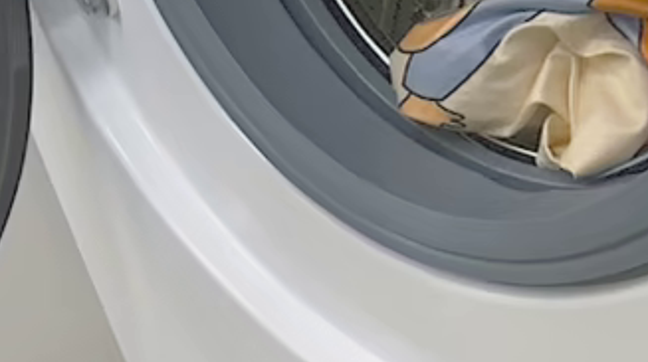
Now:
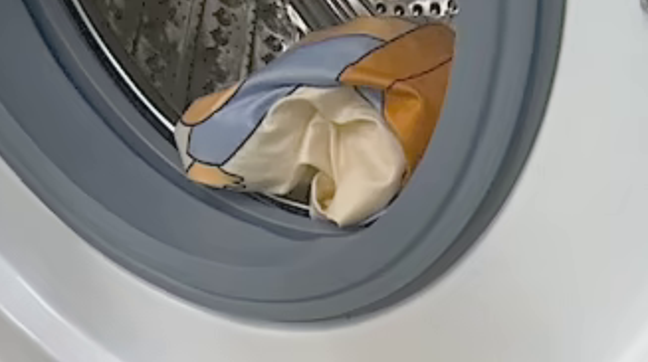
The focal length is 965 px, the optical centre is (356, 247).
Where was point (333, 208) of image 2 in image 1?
[568, 156]
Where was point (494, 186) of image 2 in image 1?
out of view
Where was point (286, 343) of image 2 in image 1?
[506, 307]
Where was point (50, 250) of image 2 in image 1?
[246, 185]
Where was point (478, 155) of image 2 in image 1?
out of view
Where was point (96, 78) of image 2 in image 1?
out of view
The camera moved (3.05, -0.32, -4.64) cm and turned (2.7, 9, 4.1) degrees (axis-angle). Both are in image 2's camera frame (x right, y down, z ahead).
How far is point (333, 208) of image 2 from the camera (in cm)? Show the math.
In image 1: (568, 156)
Lens distortion: small
Without the rotation = (568, 156) rotated by (-2.7, -9, -4.1) degrees = (408, 194)
Parallax in x = 408 − 333 = 75 px
Pixels from centre = 408 − 356 = 52 px
Depth = (focal length × move right − pixels from centre × move ahead) ÷ parallax = (965 × 3.05 − 52 × (-4.64)) ÷ 75 = (2943.25 − (-241.28)) ÷ 75 = 3184.53 ÷ 75 = 42.5 cm
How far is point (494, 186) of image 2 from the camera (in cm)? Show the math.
In image 1: out of view, so can't triangulate
Depth ≈ 30.4 cm
